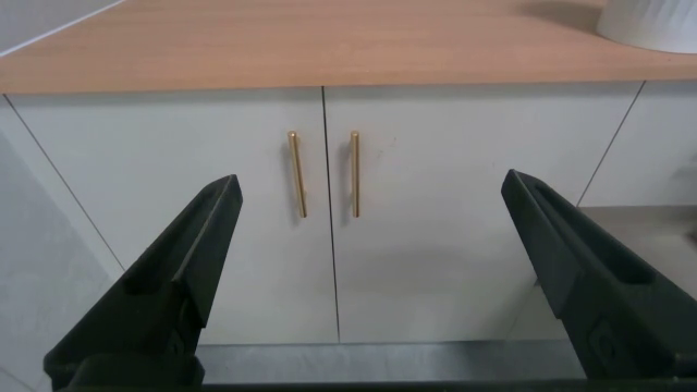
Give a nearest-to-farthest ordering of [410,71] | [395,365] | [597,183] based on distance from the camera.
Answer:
1. [410,71]
2. [597,183]
3. [395,365]

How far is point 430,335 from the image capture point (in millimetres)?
876

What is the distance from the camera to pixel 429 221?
58.9 cm

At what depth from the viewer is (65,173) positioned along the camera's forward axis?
47.7cm

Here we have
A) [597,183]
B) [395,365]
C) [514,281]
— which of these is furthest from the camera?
[395,365]

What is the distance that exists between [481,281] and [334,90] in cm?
51.6

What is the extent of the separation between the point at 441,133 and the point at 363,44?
167 millimetres

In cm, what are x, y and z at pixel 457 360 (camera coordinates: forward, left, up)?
(94.8, -29.7, -44.5)

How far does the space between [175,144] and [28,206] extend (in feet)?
0.762

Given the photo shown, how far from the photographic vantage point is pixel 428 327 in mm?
845

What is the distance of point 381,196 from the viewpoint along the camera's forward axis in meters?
0.545

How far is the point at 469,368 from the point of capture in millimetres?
933

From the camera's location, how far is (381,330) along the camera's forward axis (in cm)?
84.7

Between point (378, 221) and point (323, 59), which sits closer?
point (323, 59)

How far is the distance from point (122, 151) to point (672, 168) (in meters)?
0.815

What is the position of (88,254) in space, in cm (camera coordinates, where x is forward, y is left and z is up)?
(58.9, 44.6, -9.6)

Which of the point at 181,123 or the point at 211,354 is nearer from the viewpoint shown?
the point at 181,123

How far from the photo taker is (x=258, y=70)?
1.326 feet

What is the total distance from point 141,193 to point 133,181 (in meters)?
0.022

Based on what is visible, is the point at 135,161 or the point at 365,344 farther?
the point at 365,344

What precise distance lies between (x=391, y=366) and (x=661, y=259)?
0.665 metres

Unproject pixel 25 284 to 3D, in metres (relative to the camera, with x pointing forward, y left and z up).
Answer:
(0.471, 0.446, -0.120)

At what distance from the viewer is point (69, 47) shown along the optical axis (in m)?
0.480
